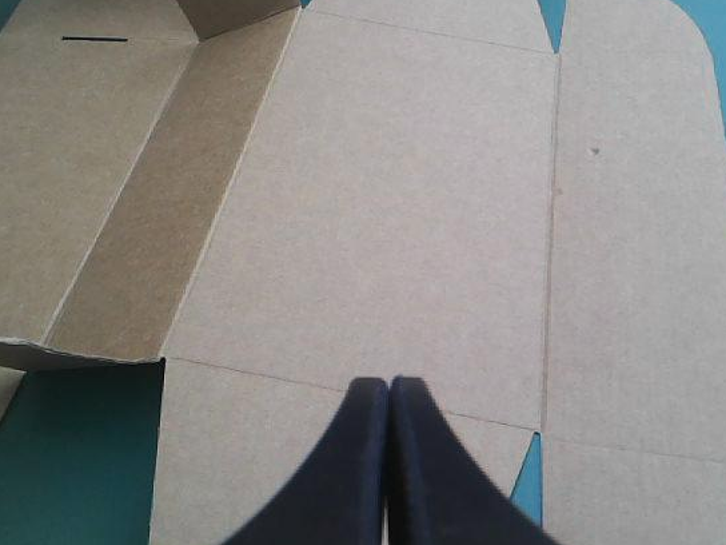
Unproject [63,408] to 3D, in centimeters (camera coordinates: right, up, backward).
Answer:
(-15.1, -6.8, -34.1)

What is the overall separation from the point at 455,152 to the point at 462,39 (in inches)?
4.36

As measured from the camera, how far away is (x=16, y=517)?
12.39 inches

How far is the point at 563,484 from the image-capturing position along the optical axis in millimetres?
296

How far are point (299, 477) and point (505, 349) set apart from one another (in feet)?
0.857

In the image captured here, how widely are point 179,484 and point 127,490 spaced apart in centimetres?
2.5

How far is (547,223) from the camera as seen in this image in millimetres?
373

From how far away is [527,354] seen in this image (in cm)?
33.1

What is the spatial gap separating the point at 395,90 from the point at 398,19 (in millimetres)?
77

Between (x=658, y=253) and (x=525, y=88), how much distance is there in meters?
0.147

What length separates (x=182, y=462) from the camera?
315 mm

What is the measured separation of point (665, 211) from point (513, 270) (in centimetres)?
9.5

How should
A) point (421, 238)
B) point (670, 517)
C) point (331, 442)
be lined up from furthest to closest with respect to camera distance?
point (421, 238)
point (670, 517)
point (331, 442)

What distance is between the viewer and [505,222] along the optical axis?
377 mm

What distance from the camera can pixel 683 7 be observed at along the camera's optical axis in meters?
0.461

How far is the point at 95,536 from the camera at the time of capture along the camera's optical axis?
30.5 centimetres

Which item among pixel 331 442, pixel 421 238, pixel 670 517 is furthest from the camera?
pixel 421 238

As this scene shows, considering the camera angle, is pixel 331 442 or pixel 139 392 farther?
pixel 139 392

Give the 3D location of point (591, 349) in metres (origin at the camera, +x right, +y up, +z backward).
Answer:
(0.114, -0.038, -0.329)

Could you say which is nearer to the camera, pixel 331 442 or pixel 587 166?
pixel 331 442

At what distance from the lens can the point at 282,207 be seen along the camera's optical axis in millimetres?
399

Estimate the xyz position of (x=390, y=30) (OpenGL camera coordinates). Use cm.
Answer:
(2.0, 17.9, -48.3)

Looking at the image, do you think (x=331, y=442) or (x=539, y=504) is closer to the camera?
(x=331, y=442)
